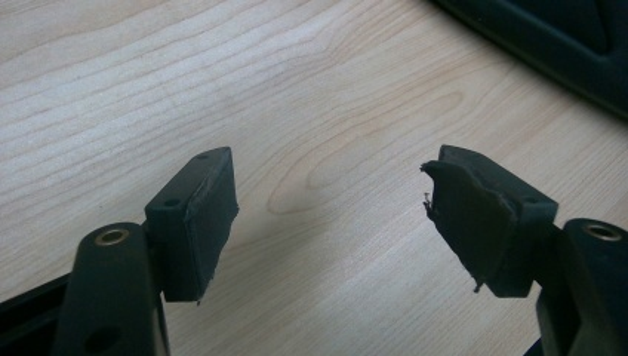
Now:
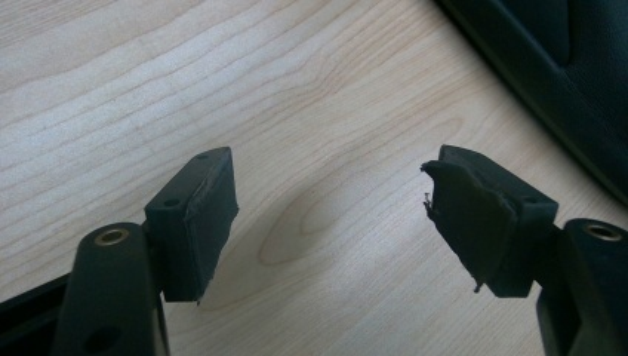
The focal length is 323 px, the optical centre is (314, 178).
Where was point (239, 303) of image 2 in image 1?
[247, 247]
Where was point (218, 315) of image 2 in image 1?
[228, 256]
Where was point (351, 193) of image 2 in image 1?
[356, 154]
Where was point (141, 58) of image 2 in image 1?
[167, 21]
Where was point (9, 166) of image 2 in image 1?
[46, 109]
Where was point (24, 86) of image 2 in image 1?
[62, 40]
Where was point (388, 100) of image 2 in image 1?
[393, 72]
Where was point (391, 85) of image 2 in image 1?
[397, 58]
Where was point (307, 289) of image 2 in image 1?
[311, 239]
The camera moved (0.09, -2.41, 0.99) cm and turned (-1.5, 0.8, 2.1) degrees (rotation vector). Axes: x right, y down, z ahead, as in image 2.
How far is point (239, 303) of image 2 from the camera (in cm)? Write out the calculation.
Same point in image 1: (247, 247)
Lens distortion: small
Corrected for the turn = (247, 247) rotated by (1.5, -0.8, -2.1) degrees = (245, 241)
Disparity in y = 241 - 303 = -62 px
Pixels from centre = 241 - 178 = 63 px
Depth = (focal length * move down - pixels from centre * move ahead) / disparity = (323 * (-2.41) - 63 * 0.99) / (-62) = (-778.43 - 62.37) / (-62) = -840.8 / (-62) = 13.6 cm
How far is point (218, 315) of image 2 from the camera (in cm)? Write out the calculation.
Same point in image 1: (228, 256)
Lens distortion: small
Corrected for the turn = (228, 256) rotated by (1.5, -0.8, -2.1) degrees = (226, 251)
Disparity in y = 251 - 315 = -64 px
Pixels from centre = 251 - 178 = 73 px
Depth = (focal length * move down - pixels from centre * move ahead) / disparity = (323 * (-2.41) - 73 * 0.99) / (-64) = (-778.43 - 72.27) / (-64) = -850.7 / (-64) = 13.3 cm
